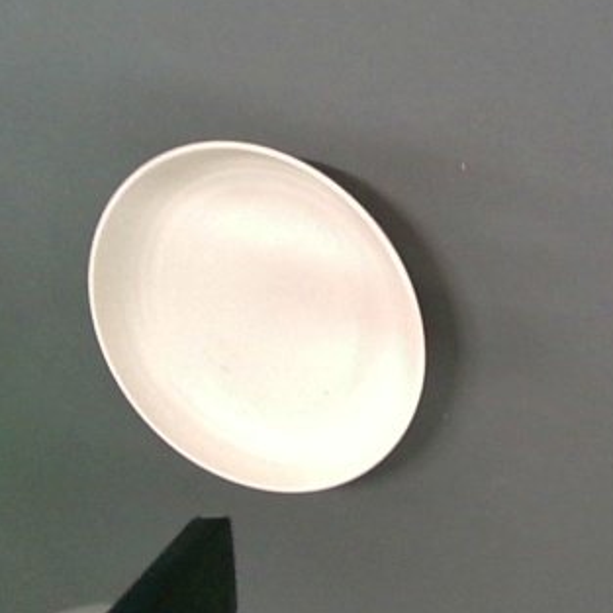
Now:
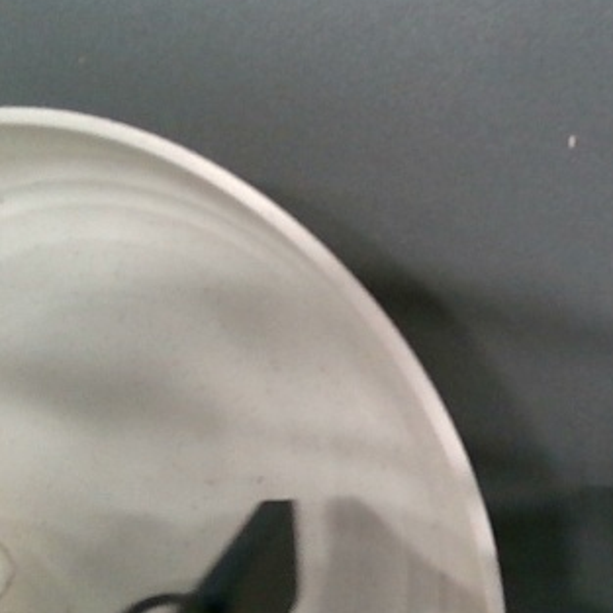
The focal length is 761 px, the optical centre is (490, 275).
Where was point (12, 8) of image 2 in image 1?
[223, 82]
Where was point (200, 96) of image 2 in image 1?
[306, 130]
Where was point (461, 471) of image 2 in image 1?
[407, 293]
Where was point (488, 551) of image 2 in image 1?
[417, 324]
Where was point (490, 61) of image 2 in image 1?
[428, 130]
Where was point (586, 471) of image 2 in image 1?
[462, 298]
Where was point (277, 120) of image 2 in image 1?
[339, 144]
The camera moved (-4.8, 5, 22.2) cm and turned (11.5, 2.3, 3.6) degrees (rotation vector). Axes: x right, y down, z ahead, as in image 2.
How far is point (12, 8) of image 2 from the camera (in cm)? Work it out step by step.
In image 1: (223, 82)
Lens distortion: too large to triangulate
Depth by eye ≈ 17.1 cm
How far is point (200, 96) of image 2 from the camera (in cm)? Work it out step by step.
In image 1: (306, 130)
Lens distortion: small
Without the rotation = (306, 130) rotated by (-11.5, -2.3, -3.6) degrees = (273, 296)
Disparity in y = 296 - 96 = 200 px
Pixels from centre = 296 - 275 = 21 px
Depth = (focal length * move down - pixels from centre * move ahead) / disparity = (761 * 5 - 21 * 22.2) / 200 = (3805 - 466.2) / 200 = 3338.8 / 200 = 16.7 cm
